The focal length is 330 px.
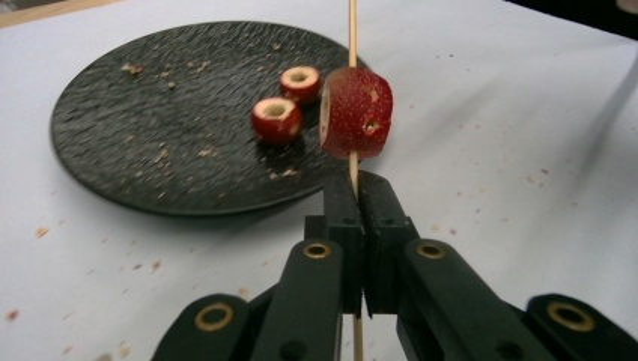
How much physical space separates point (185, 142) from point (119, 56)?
0.336 feet

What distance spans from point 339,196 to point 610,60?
385mm

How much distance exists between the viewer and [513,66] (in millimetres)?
307

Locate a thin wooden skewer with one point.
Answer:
(351, 29)

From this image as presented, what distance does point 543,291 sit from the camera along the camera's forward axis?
16.1 cm

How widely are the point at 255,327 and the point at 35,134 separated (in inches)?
9.38

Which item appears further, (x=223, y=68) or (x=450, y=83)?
(x=450, y=83)

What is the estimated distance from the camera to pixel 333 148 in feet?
0.315

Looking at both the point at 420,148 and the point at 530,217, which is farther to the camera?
the point at 420,148

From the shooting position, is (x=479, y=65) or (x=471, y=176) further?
(x=479, y=65)

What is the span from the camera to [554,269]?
169mm

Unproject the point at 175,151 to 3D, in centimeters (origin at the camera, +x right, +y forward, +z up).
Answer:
(-8.6, 19.5, 1.8)

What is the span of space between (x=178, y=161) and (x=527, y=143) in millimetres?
237

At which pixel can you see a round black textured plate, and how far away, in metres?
[151, 136], 0.201 metres

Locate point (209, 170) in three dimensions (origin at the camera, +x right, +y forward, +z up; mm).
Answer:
(-62, 184, 6)

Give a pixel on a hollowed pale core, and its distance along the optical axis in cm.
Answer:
[357,113], 8.4 cm

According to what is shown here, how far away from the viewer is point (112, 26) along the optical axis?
31.4cm

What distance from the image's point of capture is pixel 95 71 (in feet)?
0.738

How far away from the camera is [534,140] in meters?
0.237

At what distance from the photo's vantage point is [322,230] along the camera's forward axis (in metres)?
0.084
